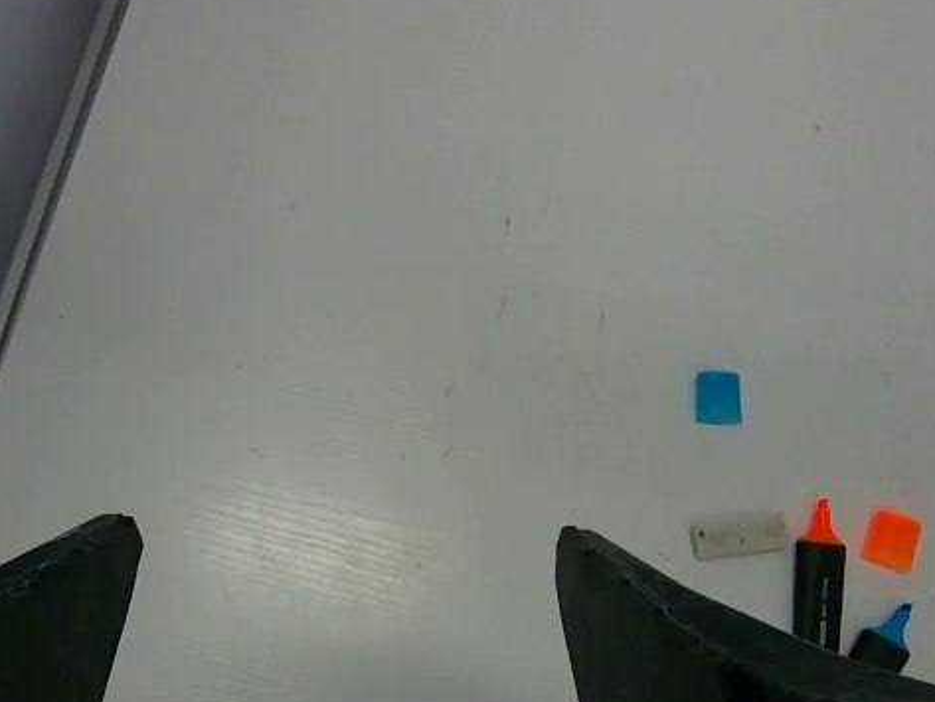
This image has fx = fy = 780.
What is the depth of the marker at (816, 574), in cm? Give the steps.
Physical size ≈ 2.6 cm
Edges: (796, 573), (843, 576)
Size in pixels = sqrt((843 - 796)^2 + (576 - 573)^2) = 47 px
Depth = focal length * physical size / size in pixels = 780 * 2.6 / 47 = 43.1 cm
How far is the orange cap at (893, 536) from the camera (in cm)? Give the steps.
Physical size ≈ 3.4 cm
Edges: (885, 566), (900, 513)
Size in pixels = sqrt((900 - 885)^2 + (566 - 513)^2) = 55 px
Depth = focal length * physical size / size in pixels = 780 * 3.4 / 55 = 48.2 cm
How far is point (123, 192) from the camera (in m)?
0.52
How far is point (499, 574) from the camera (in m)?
0.46
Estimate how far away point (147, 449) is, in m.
0.48
